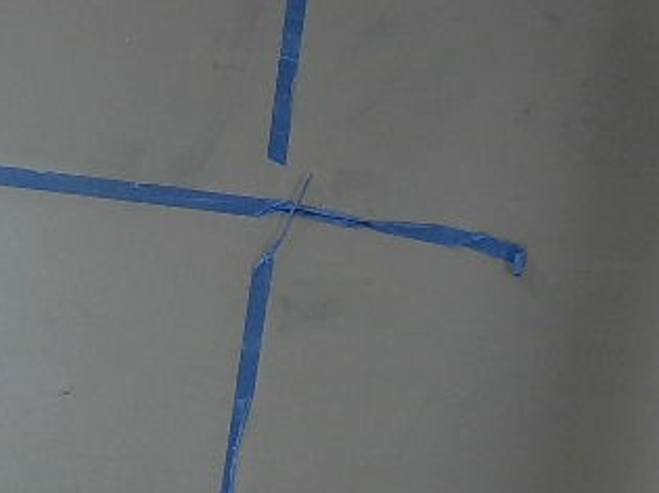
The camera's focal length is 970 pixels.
1. What's the z-distance of point (293,107) from the camera (cm)?
49.2 cm
2. Find the depth of point (373,13). Use cm.
49.2 cm
3. How much distance separates the camera from point (438,243) (cm)?
51.0 cm
4. Estimate the distance between the camera and point (651,61). Use cm.
51.3 cm
5. depth of point (413,26)
Use cm.
49.5 cm
